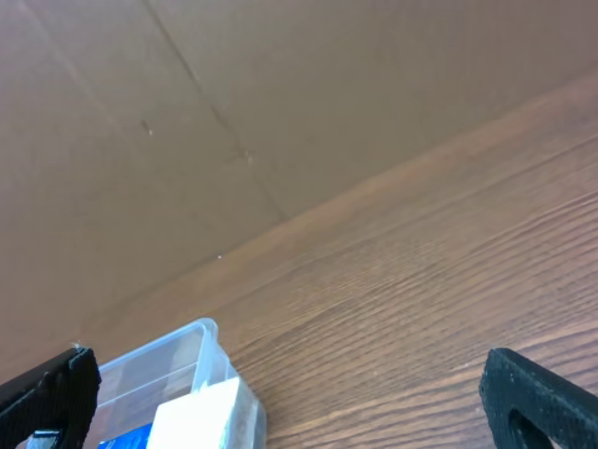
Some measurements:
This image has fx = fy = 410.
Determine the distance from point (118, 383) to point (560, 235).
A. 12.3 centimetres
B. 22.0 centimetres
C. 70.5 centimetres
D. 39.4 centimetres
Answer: D
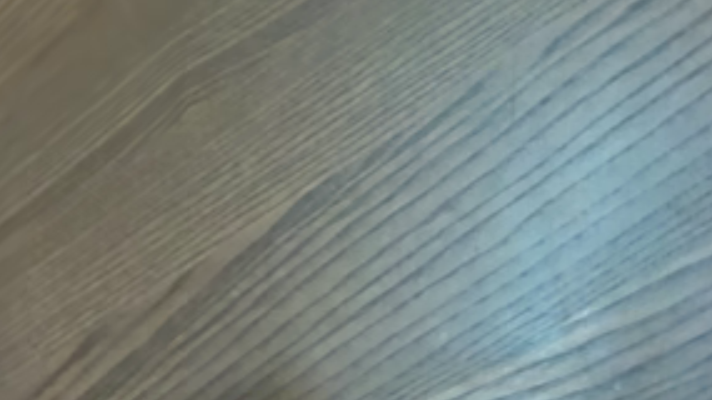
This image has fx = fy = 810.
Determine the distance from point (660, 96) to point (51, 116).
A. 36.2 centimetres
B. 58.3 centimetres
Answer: A
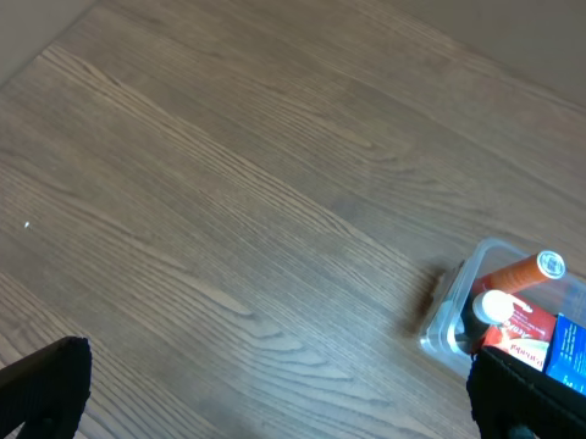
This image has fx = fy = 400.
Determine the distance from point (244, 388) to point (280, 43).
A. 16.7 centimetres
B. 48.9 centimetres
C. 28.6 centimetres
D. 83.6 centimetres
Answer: B
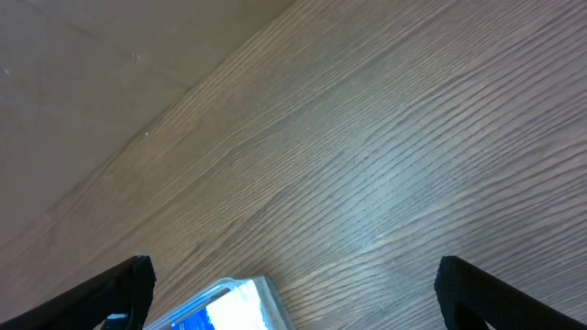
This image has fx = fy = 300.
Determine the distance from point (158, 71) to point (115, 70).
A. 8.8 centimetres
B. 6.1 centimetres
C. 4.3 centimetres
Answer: B
